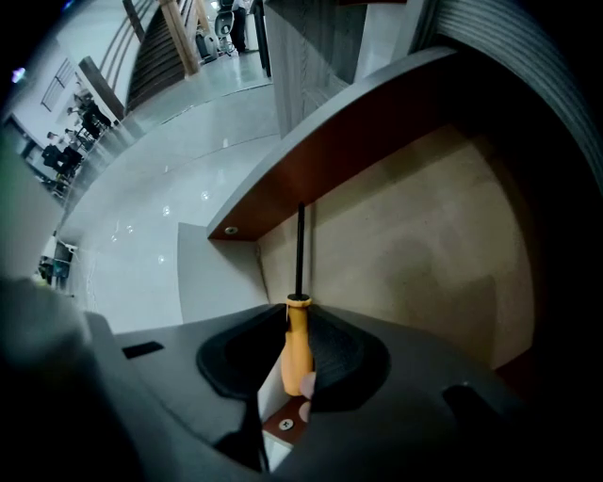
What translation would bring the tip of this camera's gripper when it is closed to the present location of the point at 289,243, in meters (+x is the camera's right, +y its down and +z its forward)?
(-0.003, -0.047, 0.019)

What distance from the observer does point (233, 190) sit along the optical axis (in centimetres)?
59.5

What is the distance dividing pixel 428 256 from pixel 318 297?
81mm

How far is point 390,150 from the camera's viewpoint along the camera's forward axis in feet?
0.235

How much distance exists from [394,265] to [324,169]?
7.2 centimetres

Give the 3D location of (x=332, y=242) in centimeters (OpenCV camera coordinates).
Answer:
(2.3, 0.4, 10.3)

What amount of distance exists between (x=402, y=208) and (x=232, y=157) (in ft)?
2.697

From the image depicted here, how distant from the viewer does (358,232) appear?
91mm

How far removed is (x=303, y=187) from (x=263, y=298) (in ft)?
0.383

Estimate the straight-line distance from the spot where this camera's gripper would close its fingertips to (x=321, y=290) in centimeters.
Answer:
2.6

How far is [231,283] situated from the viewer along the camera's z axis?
121 millimetres

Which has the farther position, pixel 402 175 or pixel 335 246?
pixel 335 246

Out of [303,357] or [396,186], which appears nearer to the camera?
[396,186]

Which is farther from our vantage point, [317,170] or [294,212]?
[294,212]

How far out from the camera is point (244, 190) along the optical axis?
0.085 metres

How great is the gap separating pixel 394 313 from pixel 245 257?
140 mm

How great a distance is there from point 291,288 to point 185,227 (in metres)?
0.110

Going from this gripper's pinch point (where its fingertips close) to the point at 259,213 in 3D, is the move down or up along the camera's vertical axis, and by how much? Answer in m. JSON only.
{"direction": "up", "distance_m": 0.072}

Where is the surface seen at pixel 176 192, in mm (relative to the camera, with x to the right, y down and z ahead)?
(-671, -241, 602)

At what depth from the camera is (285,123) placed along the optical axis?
0.568 metres

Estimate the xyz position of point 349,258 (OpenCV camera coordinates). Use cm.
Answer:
(3.3, 1.5, 9.5)

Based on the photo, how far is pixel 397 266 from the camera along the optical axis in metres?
0.075

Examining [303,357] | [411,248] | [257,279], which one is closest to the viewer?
[411,248]

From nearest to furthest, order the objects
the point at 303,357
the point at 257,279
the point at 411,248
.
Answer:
the point at 411,248
the point at 303,357
the point at 257,279

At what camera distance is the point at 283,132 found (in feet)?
2.004

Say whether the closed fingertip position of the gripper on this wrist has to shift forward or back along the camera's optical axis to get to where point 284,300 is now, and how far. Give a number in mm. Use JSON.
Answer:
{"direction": "forward", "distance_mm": 22}

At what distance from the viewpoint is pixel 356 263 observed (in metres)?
0.091
